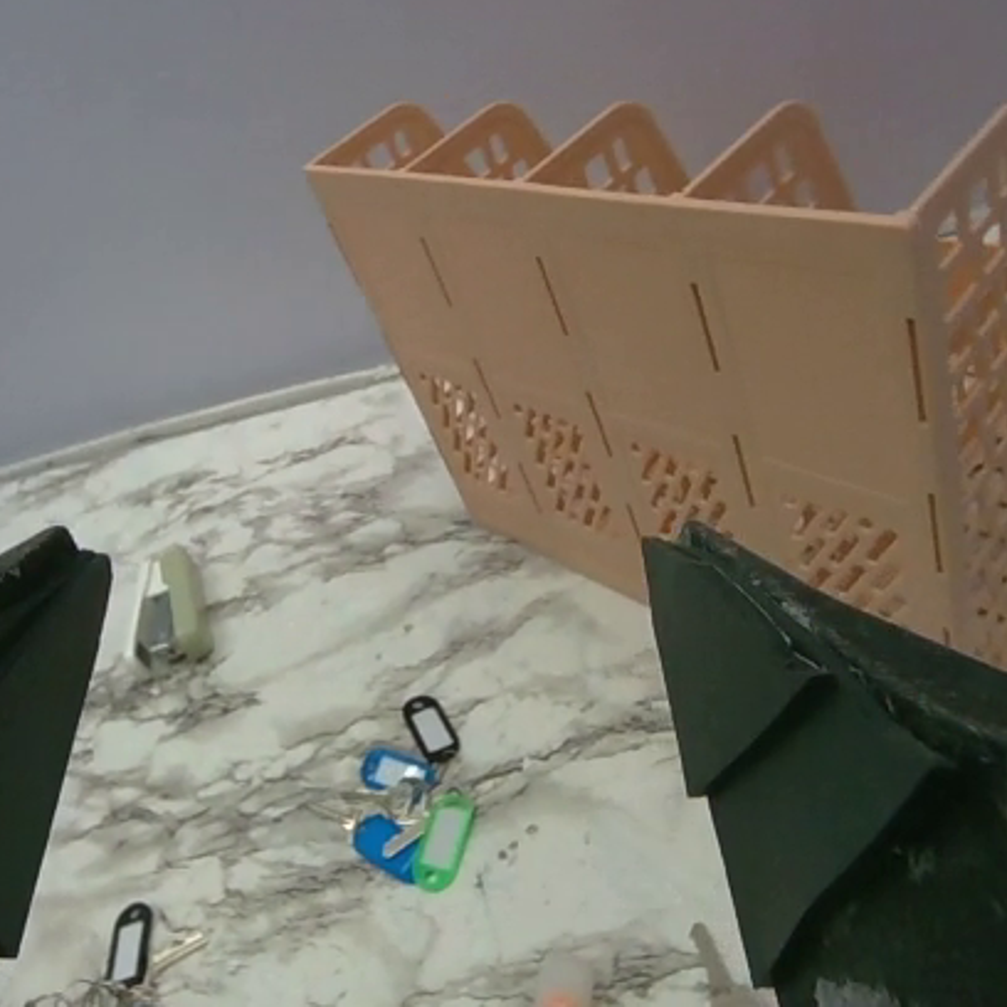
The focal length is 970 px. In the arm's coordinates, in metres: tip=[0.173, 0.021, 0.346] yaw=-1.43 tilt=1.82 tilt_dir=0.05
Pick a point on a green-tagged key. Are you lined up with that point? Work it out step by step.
Green-tagged key: at (445, 835)
Going straight down, the gripper lands: below the image
Gap right in the image ≈ -0.111 m
Gap up in the image ≈ 0.170 m
Image right, in the arm's axes = (cos(yaw), sin(yaw)) = (cos(-1.43), sin(-1.43)) = (0.140, -0.990)
Image up, in the arm's axes = (-sin(yaw), cos(yaw)) = (0.990, 0.140)
Move = gap right × image right + gap up × image up = -0.111 × (0.140, -0.990) + 0.170 × (0.990, 0.140) = (0.153, 0.134) m
Goal = tip + move = (0.173, 0.021) + (0.153, 0.134) = (0.326, 0.155) m
Length of the move = √(0.153² + 0.134²) = 0.203 m
Lined up (within 0.02 m)? 0.203 ≥ 0.02, so no
